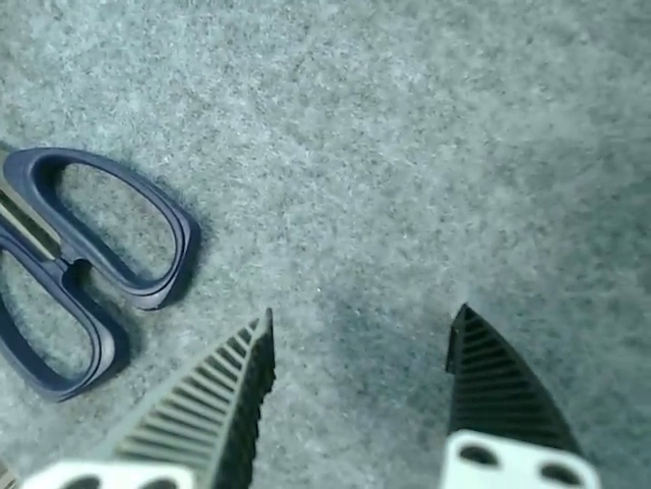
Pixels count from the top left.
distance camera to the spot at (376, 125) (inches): 5.2
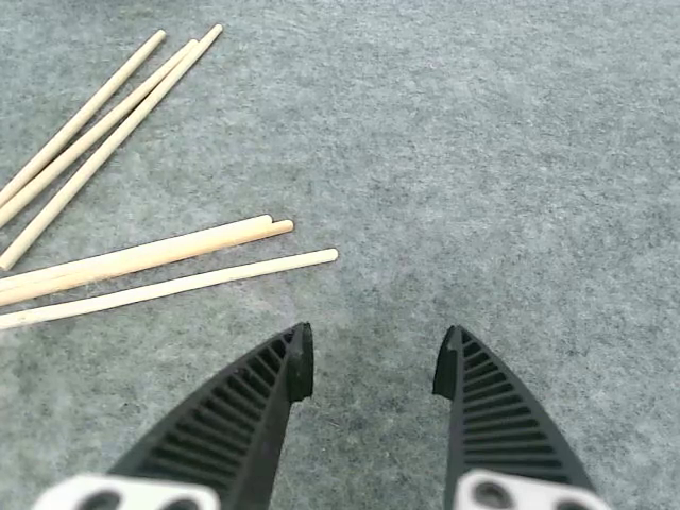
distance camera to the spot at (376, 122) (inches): 9.6
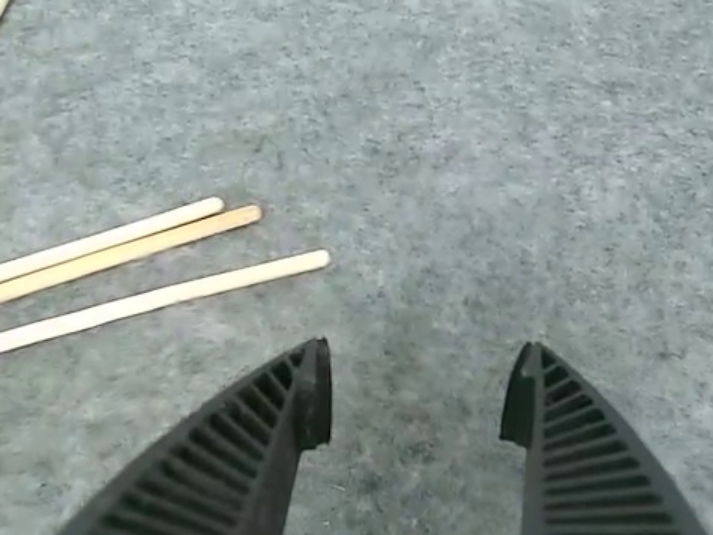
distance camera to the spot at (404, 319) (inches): 7.7
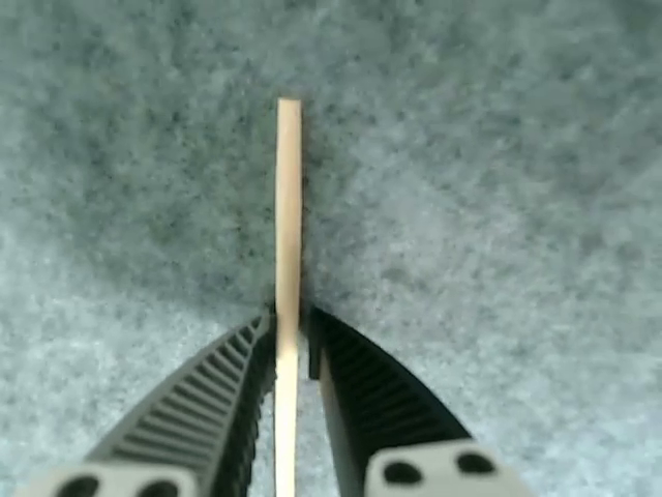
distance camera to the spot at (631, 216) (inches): 4.4
